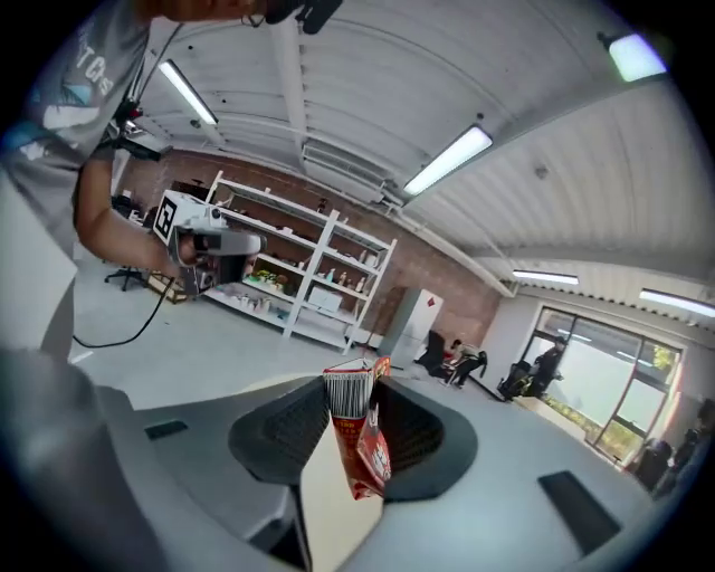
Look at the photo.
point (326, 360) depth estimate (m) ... 2.5
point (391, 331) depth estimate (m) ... 3.3
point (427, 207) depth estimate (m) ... 2.8
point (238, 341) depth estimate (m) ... 1.9
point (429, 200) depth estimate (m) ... 2.6
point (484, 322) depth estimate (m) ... 4.0
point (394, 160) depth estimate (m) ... 2.0
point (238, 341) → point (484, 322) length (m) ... 5.6
